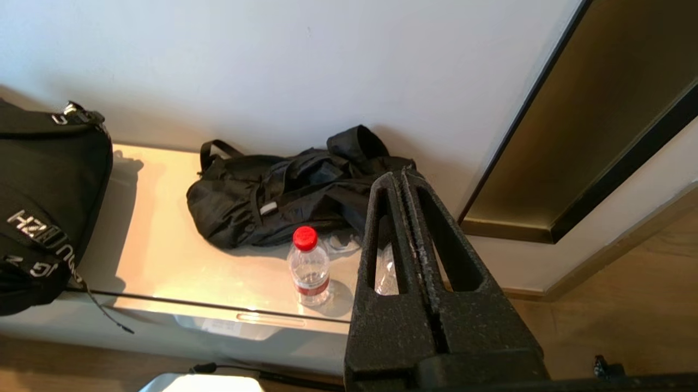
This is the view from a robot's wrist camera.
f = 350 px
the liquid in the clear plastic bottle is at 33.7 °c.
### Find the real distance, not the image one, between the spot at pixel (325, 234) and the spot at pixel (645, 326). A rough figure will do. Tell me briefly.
Looks like 176 centimetres.

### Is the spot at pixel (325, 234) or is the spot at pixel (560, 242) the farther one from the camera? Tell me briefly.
The spot at pixel (560, 242).

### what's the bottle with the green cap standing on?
the cap is red, and it's on a pale surface

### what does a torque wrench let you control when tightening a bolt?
how much torque is applied

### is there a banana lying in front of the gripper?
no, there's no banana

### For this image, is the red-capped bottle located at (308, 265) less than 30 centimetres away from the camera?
no

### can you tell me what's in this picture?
a black gripper reaches over a pale ledge by a wall, with black bags and a clear plastic bottle on it.

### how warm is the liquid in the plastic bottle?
33.7 °c

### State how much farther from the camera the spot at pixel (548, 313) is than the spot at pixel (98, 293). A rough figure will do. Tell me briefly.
95 centimetres farther.

